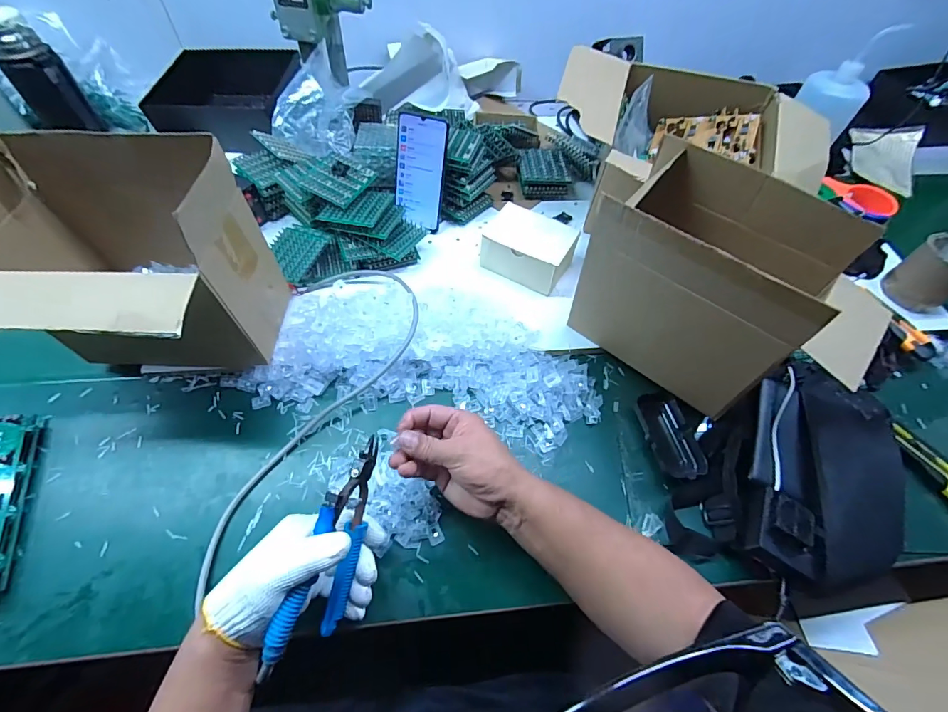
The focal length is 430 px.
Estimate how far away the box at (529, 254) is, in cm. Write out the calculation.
Opposite edges: (482, 228), (568, 266)
True span across the view ≈ 14.2 cm
Span in pixels = √((568 − 482)² + (266 − 228)²) = 94 px
Depth = focal length × true span / span in pixels = 430 × 14.2 / 94 = 65.0 cm
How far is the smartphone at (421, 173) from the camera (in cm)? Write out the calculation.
Opposite edges: (425, 114), (414, 224)
True span across the view ≈ 16.7 cm
Span in pixels = √((425 − 414)² + (224 − 114)²) = 111 px
Depth = focal length × true span / span in pixels = 430 × 16.7 / 111 = 64.7 cm
